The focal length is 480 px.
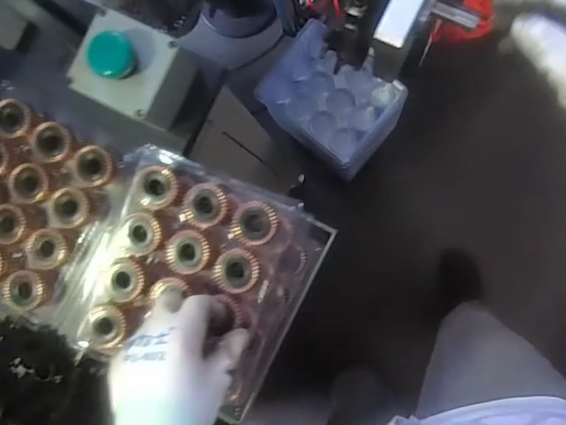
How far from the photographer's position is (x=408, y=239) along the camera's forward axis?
1429mm

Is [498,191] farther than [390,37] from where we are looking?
Yes

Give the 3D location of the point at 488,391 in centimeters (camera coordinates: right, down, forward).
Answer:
(24.2, 21.1, 55.4)

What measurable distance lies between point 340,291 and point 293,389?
0.34 m

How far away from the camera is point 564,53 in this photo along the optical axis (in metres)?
0.31

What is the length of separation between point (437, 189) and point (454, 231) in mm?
133

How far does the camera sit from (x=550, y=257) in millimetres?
1265

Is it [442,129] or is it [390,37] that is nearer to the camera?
[390,37]

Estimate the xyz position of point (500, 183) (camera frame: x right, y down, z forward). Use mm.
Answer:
(602, -79, 1296)

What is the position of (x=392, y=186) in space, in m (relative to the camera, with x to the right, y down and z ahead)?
(0.328, -0.077, 1.404)

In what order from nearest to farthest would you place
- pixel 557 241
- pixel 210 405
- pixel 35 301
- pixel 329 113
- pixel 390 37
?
pixel 210 405
pixel 390 37
pixel 35 301
pixel 329 113
pixel 557 241

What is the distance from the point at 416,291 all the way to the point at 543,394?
3.086 feet

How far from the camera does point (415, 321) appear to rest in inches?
57.23

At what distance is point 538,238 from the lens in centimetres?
127.2

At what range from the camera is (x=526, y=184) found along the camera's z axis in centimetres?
126.6

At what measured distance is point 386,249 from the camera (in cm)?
144.5

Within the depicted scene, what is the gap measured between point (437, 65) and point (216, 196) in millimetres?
1039

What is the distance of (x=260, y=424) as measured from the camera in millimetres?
1324

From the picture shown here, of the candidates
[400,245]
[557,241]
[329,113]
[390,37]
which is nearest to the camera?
[390,37]

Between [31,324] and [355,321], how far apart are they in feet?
3.73

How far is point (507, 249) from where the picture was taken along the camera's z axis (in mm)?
1311

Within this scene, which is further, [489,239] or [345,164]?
[489,239]

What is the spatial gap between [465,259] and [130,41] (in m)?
1.07
